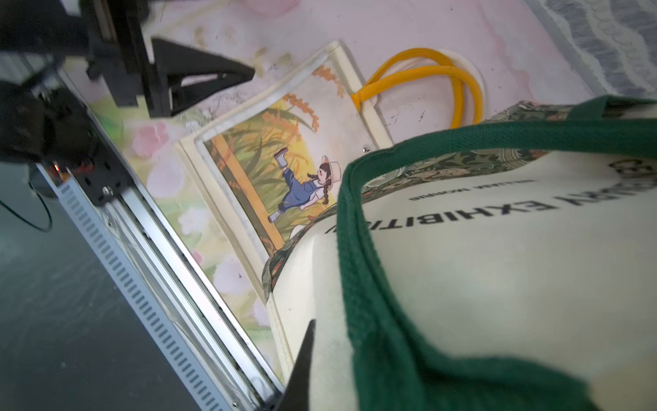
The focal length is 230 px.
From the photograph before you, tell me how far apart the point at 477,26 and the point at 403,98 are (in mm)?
173

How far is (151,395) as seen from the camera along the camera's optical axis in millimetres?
385

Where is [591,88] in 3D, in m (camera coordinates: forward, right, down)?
(0.401, 0.467, -0.182)

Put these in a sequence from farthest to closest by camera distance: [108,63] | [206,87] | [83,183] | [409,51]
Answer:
[83,183]
[409,51]
[206,87]
[108,63]

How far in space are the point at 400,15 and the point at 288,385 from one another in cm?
49.6

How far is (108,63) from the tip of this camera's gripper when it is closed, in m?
0.185

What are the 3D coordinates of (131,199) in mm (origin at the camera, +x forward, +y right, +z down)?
(391, -329, -3)

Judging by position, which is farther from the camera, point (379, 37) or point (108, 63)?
point (379, 37)

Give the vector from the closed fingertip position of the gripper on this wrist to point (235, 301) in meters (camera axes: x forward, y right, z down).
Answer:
(0.294, -0.153, 0.107)

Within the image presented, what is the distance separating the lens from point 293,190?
1.241ft

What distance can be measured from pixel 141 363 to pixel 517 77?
78.2cm

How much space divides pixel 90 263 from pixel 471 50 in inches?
28.77

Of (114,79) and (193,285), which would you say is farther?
(193,285)

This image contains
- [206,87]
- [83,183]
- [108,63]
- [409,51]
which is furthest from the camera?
[83,183]

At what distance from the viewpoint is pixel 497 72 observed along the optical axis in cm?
39.2

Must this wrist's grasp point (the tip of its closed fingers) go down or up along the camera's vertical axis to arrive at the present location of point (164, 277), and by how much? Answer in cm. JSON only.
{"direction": "down", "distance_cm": 7.1}

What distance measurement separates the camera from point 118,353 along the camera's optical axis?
0.386 m

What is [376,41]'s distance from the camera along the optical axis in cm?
39.1

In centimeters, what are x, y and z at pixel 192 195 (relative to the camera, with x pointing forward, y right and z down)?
(39.0, -22.5, -0.9)

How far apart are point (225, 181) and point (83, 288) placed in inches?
11.64

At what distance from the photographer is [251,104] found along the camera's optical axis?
387 millimetres

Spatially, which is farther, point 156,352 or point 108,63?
point 156,352

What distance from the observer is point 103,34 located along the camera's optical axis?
13.1 cm

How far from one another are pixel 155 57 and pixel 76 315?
0.475 m

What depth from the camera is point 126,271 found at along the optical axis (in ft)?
1.274

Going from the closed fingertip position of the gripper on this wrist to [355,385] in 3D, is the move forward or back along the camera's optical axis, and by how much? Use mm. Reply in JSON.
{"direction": "back", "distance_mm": 33}

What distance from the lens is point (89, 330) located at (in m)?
0.386
